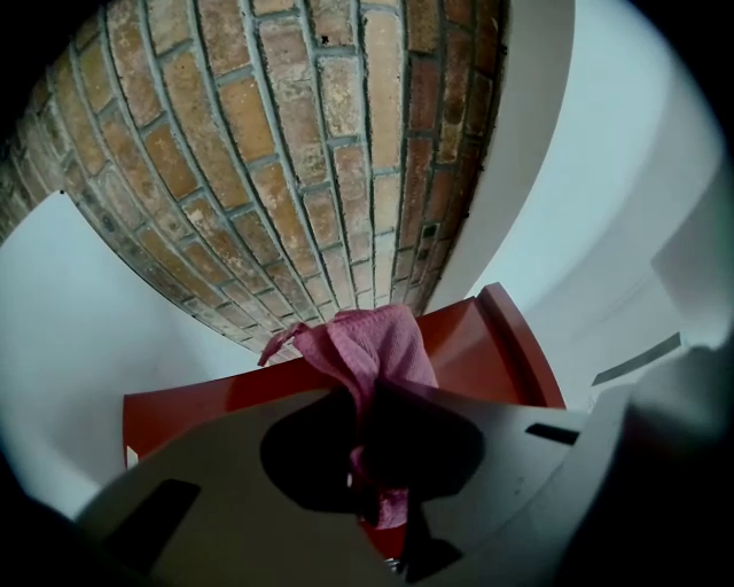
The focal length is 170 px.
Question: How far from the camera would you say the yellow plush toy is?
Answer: not in this picture

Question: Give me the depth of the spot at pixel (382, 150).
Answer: ~8.5 inches

